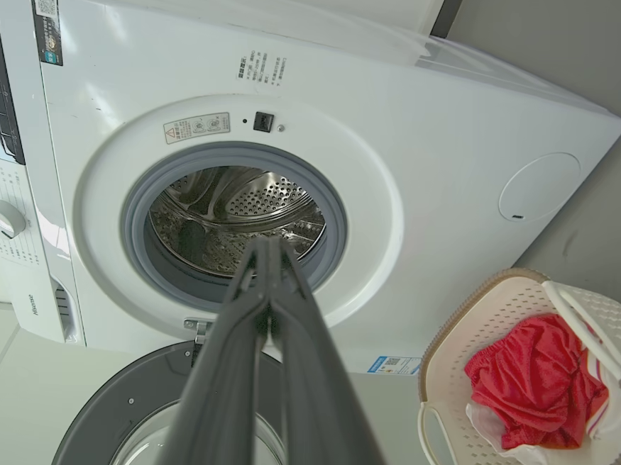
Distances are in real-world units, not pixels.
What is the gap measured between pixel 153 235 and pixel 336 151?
1.020 feet

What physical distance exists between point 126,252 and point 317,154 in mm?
329

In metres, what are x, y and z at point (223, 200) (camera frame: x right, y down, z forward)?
(-0.240, -0.087, 0.935)

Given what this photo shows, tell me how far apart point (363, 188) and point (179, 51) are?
289 millimetres

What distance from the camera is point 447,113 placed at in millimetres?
431

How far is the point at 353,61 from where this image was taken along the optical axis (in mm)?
375

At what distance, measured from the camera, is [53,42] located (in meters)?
0.31

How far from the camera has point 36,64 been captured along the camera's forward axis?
1.061ft

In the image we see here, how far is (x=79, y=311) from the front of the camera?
0.57 metres

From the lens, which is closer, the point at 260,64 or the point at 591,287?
the point at 260,64

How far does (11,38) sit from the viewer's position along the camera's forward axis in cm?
30.5

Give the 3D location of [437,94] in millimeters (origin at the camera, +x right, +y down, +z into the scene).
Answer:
(142, -156, 414)

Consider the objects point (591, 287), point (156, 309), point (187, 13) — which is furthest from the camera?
point (156, 309)

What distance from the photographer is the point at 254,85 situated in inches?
14.65

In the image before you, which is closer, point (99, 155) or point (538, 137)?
point (99, 155)

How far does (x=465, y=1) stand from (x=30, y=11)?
94.0 centimetres

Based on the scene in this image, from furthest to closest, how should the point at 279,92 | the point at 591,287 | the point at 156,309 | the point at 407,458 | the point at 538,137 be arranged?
the point at 407,458 → the point at 156,309 → the point at 591,287 → the point at 538,137 → the point at 279,92

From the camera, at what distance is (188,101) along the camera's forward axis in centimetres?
38.6

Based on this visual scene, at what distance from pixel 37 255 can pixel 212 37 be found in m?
0.43

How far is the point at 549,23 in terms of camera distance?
65.4 cm

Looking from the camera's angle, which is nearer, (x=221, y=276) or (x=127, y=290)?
(x=127, y=290)

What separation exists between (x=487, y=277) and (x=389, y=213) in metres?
0.24

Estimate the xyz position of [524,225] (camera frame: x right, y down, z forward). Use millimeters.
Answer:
(320, -12, 569)
